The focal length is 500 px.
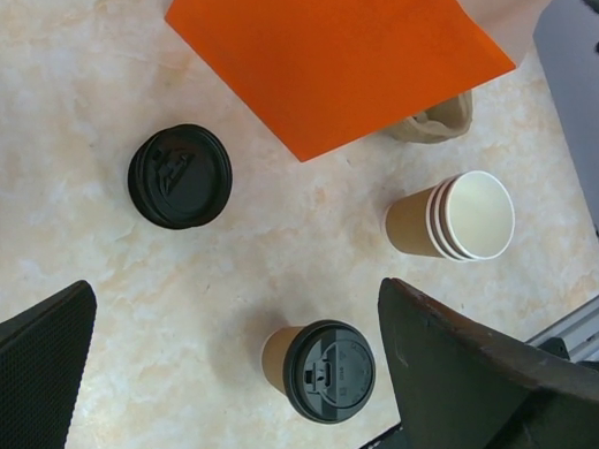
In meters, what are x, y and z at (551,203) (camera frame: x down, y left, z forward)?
(-0.030, -0.351, 0.749)

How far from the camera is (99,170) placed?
1.480 feet

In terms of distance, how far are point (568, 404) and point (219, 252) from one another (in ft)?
1.472

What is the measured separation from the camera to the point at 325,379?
0.434 metres

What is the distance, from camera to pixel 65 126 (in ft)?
1.443

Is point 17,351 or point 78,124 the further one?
point 78,124

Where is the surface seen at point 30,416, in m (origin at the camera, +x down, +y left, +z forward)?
(0.040, 0.055, 0.096)

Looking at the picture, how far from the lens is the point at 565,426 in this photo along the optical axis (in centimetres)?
7.0

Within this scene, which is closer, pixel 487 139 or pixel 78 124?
pixel 78 124

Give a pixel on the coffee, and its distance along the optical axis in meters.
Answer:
(320, 367), 0.434 meters

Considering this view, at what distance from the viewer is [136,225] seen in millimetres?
464

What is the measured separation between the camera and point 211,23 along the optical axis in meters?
0.455

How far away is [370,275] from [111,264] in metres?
0.292

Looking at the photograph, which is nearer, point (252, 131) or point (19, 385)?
point (19, 385)

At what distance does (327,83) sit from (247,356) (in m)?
0.277

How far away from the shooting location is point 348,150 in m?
0.590

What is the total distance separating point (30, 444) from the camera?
96mm

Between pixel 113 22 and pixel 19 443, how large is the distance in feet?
1.540
